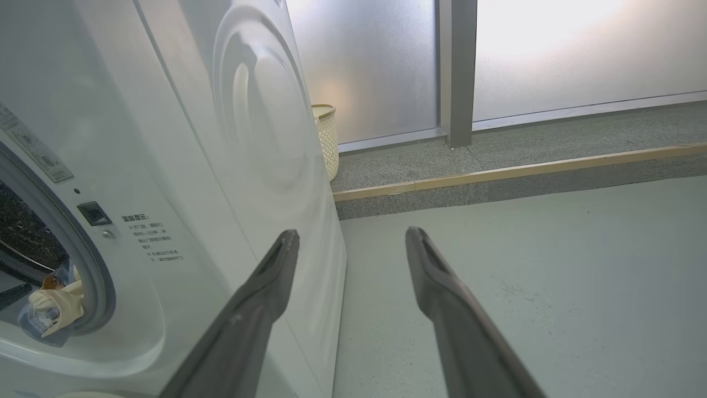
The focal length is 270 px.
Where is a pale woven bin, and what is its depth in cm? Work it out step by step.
Position in the image: (325, 111)
Edges: (322, 104), (337, 169)
Size in pixels = √((337 - 322)² + (169 - 104)²) = 67 px
Real size ≈ 24.6 cm
Distance = focal length · real size / size in pixels = 270 · 24.6 / 67 = 99.1 cm
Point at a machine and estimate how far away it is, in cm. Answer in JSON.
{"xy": [163, 172], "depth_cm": 18.9}
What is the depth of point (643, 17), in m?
0.95
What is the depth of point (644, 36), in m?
0.99
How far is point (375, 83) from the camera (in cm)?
113.6
